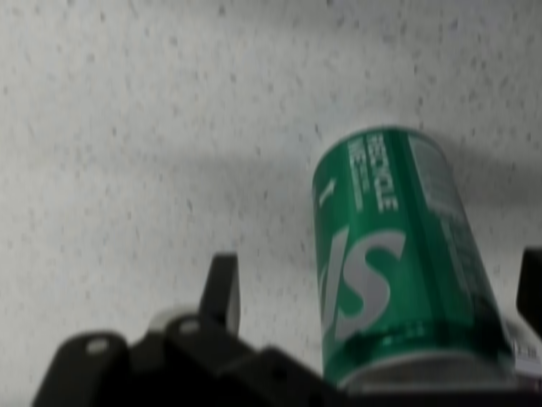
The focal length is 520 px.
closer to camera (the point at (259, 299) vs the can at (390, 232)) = the can at (390, 232)
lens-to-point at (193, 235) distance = 25.4 cm
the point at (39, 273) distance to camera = 27.6 cm
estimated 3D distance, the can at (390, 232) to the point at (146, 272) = 15.2 cm
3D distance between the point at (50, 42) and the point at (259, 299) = 16.6 cm
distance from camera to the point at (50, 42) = 18.7 cm
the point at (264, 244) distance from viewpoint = 25.8 cm
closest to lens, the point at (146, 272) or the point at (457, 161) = the point at (457, 161)
